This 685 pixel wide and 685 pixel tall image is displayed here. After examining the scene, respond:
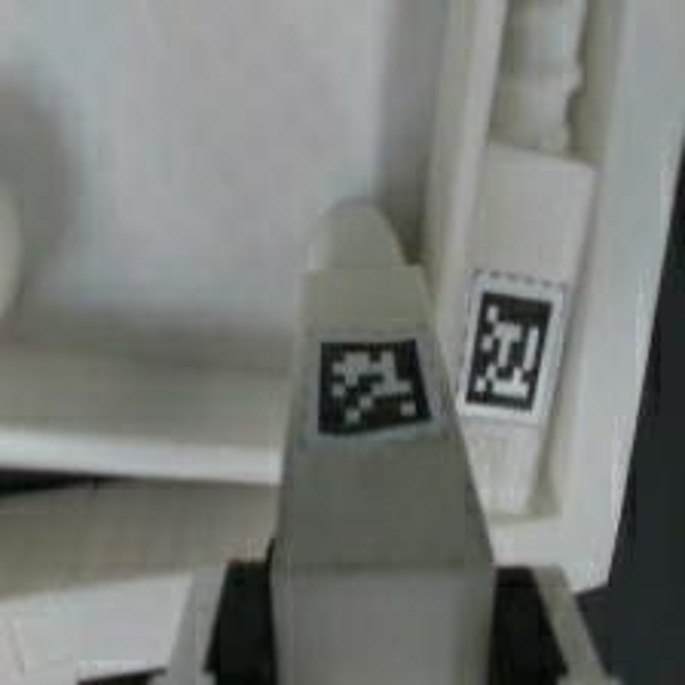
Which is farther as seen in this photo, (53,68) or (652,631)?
(652,631)

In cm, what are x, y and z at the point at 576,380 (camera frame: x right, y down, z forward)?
(6.6, 0.7, 14.1)

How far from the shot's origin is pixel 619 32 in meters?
0.118

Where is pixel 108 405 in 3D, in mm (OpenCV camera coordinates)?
(-71, 11, 144)

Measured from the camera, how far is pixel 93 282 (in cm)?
14.8

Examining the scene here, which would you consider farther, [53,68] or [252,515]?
[252,515]

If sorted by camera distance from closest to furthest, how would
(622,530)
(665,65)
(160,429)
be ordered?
(665,65) → (160,429) → (622,530)

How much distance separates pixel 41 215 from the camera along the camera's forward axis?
5.55 inches

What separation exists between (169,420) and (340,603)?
9.4 centimetres

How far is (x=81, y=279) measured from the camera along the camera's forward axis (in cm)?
14.7

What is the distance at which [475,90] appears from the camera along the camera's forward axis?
11.7 centimetres

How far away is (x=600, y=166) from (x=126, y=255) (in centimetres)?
13.5

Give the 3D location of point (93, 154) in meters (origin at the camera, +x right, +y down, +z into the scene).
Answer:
(-0.072, -0.029, 0.138)

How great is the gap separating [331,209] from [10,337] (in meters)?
0.100

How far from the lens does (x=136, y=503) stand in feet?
0.514

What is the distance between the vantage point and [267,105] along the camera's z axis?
139mm

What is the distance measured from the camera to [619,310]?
0.136 m

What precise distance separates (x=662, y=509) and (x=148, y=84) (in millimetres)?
206

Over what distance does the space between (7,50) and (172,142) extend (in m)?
0.044

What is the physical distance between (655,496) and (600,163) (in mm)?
106

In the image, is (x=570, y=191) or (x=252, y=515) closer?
(x=570, y=191)

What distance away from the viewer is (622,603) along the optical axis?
20.5 centimetres

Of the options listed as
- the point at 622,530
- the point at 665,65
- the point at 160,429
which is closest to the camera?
the point at 665,65
